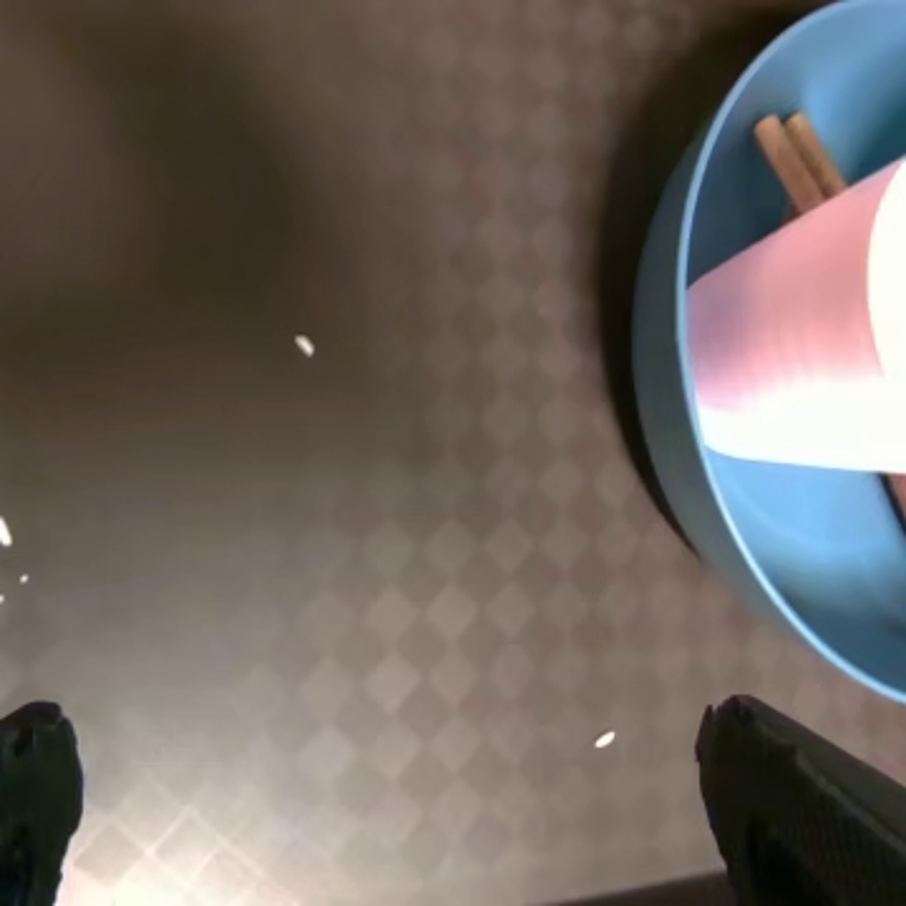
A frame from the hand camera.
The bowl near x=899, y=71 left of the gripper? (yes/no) No.
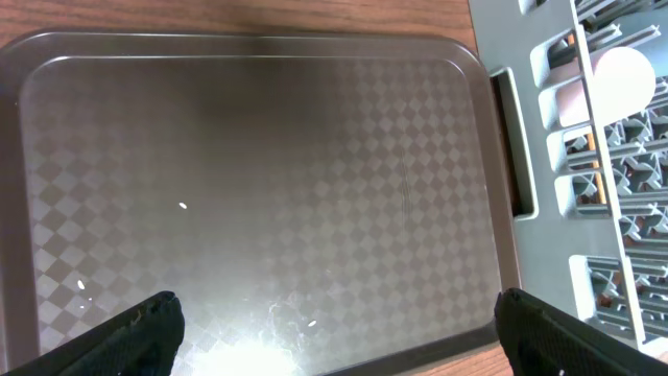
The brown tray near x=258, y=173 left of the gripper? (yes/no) Yes.
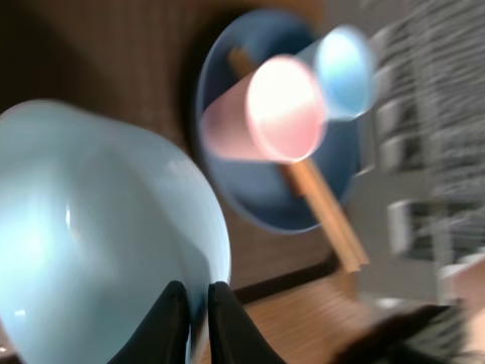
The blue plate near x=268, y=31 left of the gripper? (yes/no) No.
